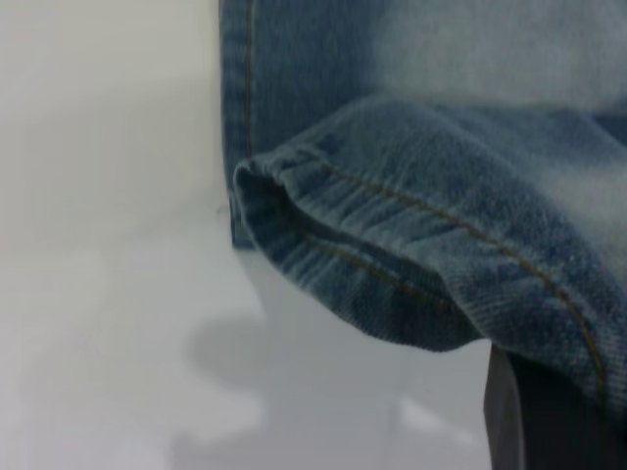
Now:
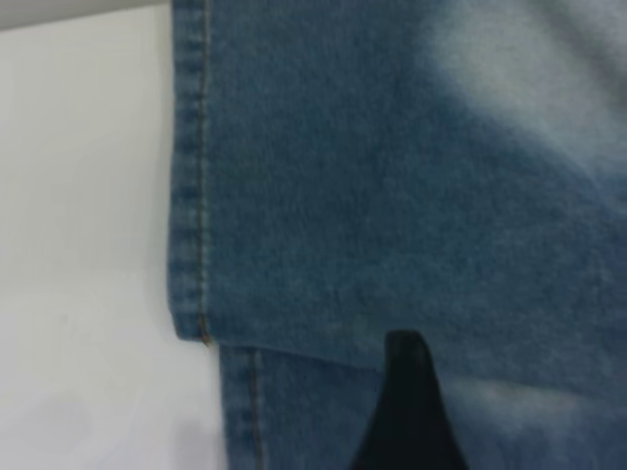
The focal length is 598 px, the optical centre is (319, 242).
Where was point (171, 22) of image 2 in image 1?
out of view
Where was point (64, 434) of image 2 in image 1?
[104, 130]
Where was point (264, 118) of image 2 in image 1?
out of view
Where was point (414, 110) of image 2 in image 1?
out of view
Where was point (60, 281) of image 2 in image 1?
[103, 15]
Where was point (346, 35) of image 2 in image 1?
out of view
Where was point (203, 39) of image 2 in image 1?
out of view
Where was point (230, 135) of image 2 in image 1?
out of view
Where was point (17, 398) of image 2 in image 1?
[66, 100]
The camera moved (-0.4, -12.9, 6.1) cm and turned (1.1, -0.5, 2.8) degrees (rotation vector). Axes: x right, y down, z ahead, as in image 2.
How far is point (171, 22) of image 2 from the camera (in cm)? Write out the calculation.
Match in image 1: out of view, so can't triangulate
Depth by eye ≈ 29.9 cm
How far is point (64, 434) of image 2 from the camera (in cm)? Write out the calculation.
Match in image 1: (104, 130)
Lens distortion: small
With the camera's turn undone = (104, 130) rotated by (-1.1, 0.5, -2.8) degrees = (106, 153)
Shift in y = 153 - 434 = -281 px
Pixels from centre = 153 - 242 = -89 px
Depth = (focal length × move down - pixels from centre × move ahead) / shift = (598 × (-12.9) - (-89) × 6.1) / (-281) = (-7714.2 - (-542.9)) / (-281) = -7171.3 / (-281) = 25.5 cm
